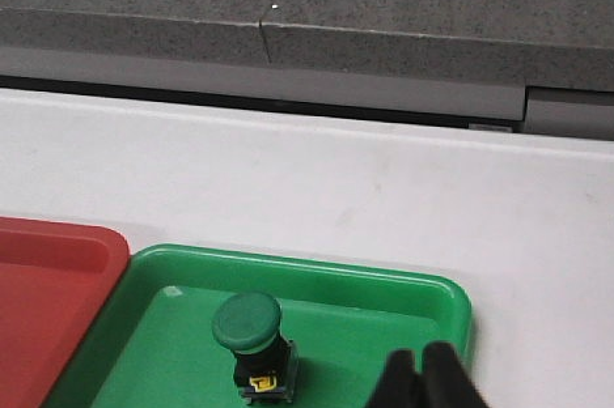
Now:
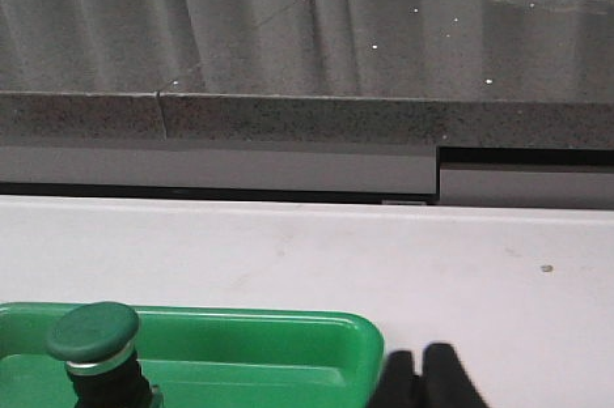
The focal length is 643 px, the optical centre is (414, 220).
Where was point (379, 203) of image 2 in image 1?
[466, 127]
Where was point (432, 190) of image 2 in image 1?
[518, 117]
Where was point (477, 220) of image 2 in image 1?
[560, 154]
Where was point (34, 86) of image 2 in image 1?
[144, 8]
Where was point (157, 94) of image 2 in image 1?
[259, 24]
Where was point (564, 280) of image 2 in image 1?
out of view
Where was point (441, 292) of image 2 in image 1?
[522, 241]
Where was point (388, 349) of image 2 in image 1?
[473, 301]
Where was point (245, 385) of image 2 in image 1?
[356, 329]
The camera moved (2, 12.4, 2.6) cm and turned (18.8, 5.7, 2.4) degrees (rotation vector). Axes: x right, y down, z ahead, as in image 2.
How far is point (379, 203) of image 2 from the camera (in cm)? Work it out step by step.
Same point in image 1: (466, 127)
Lens distortion: small
Without the rotation = (466, 127) rotated by (-18.8, -5.7, -2.4) degrees = (402, 339)
Parallax in y = 339 - 203 = 136 px
Pixels from centre = 339 - 220 = 119 px
Depth = (focal length * move down - pixels from centre * move ahead) / parallax = (643 * 12.4 - 119 * 2.6) / 136 = (7973.2 - 309.4) / 136 = 7663.8 / 136 = 56.4 cm
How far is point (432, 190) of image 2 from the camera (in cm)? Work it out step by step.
Same point in image 1: (518, 117)
Lens distortion: small
Without the rotation = (518, 117) rotated by (-18.8, -5.7, -2.4) degrees = (453, 327)
Parallax in y = 327 - 190 = 137 px
Pixels from centre = 327 - 220 = 107 px
Depth = (focal length * move down - pixels from centre * move ahead) / parallax = (643 * 12.4 - 107 * 2.6) / 137 = (7973.2 - 278.2) / 137 = 7695 / 137 = 56.2 cm
